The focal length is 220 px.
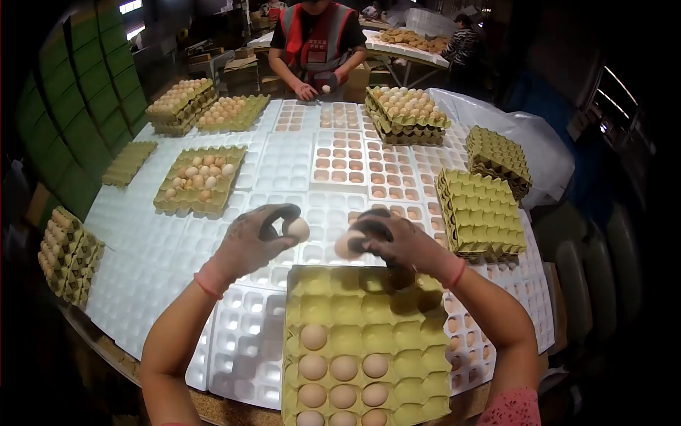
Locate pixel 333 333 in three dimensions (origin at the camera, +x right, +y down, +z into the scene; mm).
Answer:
(3, 193, 300)

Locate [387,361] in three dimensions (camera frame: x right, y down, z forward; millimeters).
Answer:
(89, 237, 271)

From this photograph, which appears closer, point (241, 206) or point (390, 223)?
point (390, 223)

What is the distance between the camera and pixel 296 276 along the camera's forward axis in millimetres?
352

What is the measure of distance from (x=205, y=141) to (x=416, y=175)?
0.85 m

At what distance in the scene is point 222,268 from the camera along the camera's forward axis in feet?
0.79

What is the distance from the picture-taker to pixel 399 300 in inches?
12.99

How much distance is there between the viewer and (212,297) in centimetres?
23.3

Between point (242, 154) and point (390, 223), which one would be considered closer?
point (390, 223)

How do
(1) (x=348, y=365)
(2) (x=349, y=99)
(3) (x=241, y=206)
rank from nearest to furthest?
(1) (x=348, y=365), (3) (x=241, y=206), (2) (x=349, y=99)

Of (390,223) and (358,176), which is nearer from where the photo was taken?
(390,223)

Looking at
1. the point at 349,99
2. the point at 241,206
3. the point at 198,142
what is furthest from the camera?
the point at 349,99

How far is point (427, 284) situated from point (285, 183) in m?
0.50

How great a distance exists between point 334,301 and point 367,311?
6.4cm

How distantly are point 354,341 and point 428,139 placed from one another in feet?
2.66

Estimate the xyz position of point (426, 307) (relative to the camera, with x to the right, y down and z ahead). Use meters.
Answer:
(0.173, 0.178, 0.340)

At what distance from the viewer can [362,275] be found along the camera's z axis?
1.175 feet

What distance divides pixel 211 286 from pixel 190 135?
905 millimetres

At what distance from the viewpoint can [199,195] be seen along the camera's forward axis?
0.57 metres

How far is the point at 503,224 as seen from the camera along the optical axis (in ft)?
1.65

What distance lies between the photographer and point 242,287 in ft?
1.55

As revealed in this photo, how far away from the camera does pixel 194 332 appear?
212 millimetres

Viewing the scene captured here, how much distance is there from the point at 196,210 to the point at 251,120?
44.9cm
